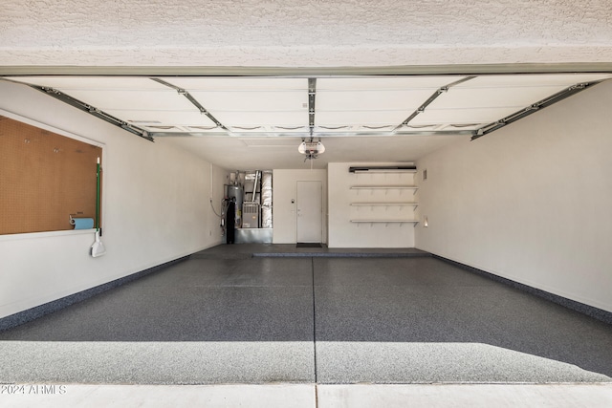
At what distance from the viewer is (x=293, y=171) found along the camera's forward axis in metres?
7.82

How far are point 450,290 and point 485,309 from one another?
2.03 feet

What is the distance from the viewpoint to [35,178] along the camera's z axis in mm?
2473

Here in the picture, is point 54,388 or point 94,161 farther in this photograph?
point 94,161

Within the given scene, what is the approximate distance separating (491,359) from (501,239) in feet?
8.17

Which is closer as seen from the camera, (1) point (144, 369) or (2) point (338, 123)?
(1) point (144, 369)

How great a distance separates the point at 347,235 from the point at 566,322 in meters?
4.67

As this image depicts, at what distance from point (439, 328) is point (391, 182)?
4.93m

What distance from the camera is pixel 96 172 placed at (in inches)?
125

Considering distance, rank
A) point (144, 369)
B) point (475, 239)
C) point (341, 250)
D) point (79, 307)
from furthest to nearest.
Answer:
point (341, 250) > point (475, 239) > point (79, 307) > point (144, 369)

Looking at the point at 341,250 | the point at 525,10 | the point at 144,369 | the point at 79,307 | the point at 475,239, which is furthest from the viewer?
the point at 341,250

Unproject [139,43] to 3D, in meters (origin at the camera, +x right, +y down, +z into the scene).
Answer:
(-0.97, -0.93, 1.51)

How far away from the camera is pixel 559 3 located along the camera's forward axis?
133 centimetres

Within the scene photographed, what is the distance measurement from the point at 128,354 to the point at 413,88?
10.3ft

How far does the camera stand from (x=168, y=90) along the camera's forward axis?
2422 millimetres

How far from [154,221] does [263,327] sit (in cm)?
314

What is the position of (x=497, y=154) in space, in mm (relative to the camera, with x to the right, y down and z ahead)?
(2735, -709, 3717)

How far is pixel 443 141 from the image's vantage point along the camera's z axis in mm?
4797

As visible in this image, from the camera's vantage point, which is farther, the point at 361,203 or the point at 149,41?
the point at 361,203

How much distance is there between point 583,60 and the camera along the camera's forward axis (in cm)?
169

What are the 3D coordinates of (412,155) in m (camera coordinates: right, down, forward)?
(2.42, -1.11, 5.93)

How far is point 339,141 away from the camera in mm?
4668

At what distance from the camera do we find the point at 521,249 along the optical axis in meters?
3.32
